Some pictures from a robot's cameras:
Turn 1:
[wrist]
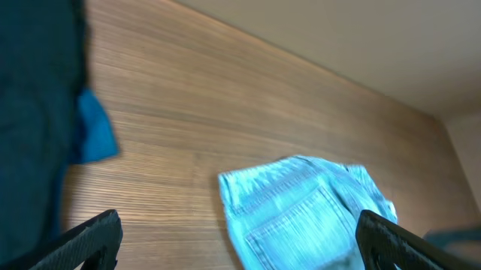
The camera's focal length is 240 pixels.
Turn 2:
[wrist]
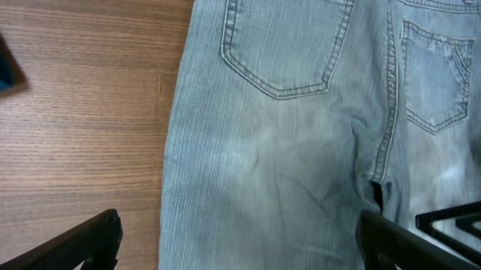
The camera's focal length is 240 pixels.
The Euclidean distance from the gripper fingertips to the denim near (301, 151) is 17 centimeters.
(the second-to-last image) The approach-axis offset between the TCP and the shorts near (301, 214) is 18 centimeters.
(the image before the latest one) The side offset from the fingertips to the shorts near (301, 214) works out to 8 centimeters to the right.
